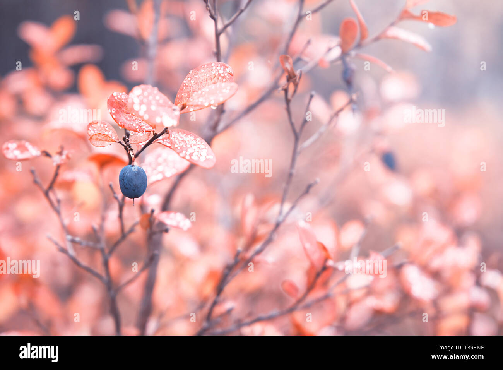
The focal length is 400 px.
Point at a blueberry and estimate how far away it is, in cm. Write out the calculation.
Position in the image: (132, 181)
Edges: (130, 164), (134, 197)
Span in the image = √((134 − 130)² + (197 − 164)²) = 33 px
Real span ≈ 1.0 cm
Distance from the camera = focal length × real span ÷ span in the image = 400 × 1.0 ÷ 33 = 12.1 cm
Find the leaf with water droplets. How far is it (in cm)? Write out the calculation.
Position in the image: (202, 83)
Edges: (174, 103), (229, 65)
Span in the image = √((229 − 174)² + (103 − 65)²) = 67 px
Real span ≈ 2.0 cm
Distance from the camera = focal length × real span ÷ span in the image = 400 × 2.0 ÷ 67 = 11.9 cm
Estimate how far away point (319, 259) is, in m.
0.162
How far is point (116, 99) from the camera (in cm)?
11.6
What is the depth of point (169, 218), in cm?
14.1
